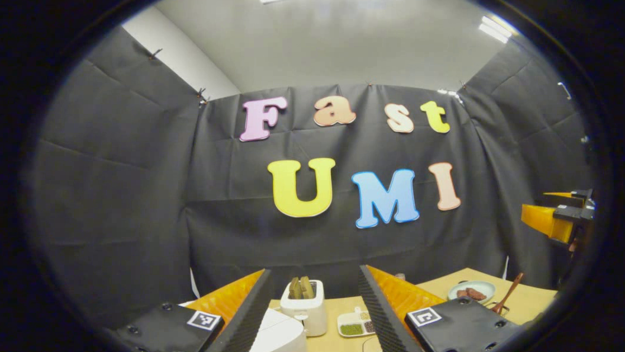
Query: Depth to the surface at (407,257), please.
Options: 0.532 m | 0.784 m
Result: 0.784 m
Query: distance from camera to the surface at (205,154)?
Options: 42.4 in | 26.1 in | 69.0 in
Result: 42.4 in
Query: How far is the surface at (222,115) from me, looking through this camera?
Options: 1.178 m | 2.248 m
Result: 1.178 m
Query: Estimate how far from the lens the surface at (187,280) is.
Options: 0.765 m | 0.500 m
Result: 0.765 m
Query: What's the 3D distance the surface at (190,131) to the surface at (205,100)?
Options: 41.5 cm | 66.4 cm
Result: 41.5 cm
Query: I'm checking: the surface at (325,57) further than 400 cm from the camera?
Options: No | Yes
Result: No
